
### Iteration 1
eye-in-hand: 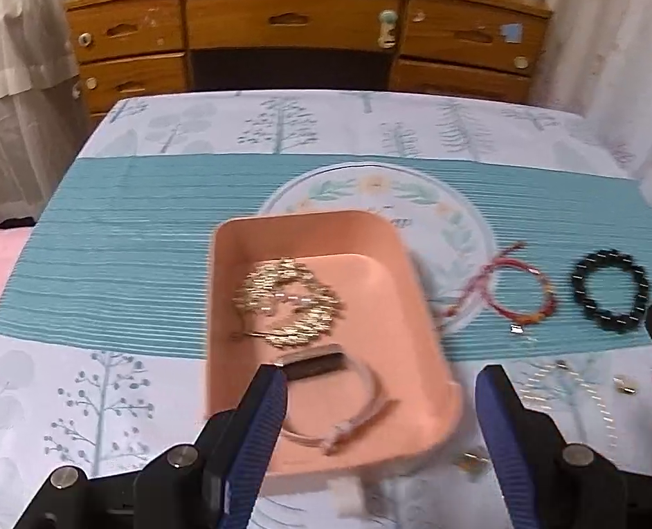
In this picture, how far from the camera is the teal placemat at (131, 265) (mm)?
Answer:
363
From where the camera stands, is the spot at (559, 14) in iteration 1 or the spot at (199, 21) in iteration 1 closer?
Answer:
spot at (559, 14) in iteration 1
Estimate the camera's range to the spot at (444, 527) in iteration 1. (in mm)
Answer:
224

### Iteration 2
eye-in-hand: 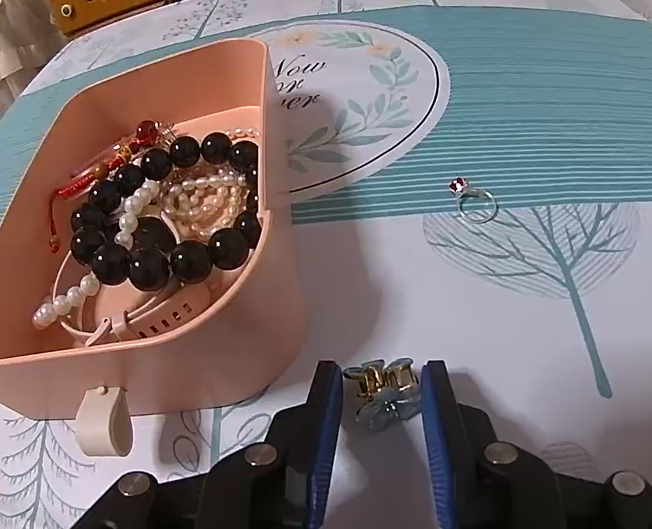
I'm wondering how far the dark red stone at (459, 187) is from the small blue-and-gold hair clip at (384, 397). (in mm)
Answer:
107
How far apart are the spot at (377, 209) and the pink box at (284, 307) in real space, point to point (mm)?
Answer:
79
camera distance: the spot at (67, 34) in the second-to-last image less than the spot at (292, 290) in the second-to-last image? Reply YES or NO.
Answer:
NO

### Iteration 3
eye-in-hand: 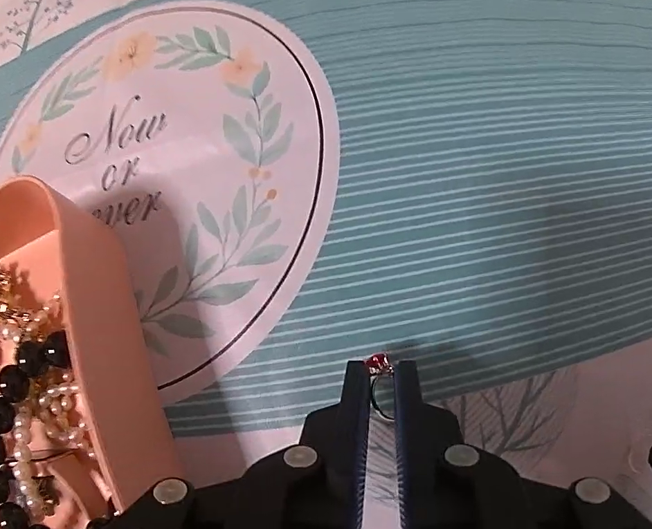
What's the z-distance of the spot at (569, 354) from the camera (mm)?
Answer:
156
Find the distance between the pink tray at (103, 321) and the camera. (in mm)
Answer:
147
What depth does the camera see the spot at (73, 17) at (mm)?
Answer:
234
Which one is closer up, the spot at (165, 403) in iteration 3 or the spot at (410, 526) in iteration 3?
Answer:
spot at (410, 526) in iteration 3
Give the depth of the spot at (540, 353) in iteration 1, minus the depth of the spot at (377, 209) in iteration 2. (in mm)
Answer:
110
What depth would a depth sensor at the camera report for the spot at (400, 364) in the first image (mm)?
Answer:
302
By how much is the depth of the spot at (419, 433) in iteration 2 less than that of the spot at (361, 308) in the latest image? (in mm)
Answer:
34
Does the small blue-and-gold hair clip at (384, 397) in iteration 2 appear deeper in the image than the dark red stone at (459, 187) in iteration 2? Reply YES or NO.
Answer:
NO
